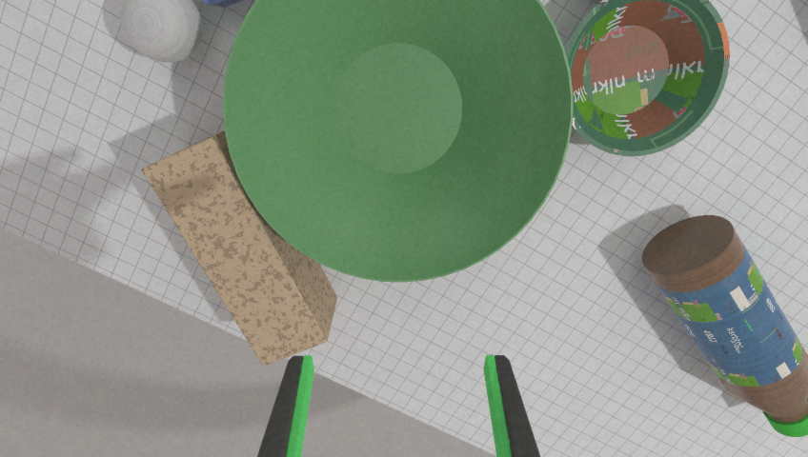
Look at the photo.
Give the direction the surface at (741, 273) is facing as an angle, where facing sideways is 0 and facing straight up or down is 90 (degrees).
64
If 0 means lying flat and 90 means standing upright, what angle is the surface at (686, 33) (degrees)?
53
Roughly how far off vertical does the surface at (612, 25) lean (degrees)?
39
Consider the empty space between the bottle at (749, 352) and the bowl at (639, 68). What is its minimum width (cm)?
6
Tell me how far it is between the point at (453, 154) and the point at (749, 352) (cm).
22
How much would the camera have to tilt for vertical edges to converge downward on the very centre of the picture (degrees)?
20
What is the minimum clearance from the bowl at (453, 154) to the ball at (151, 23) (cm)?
4
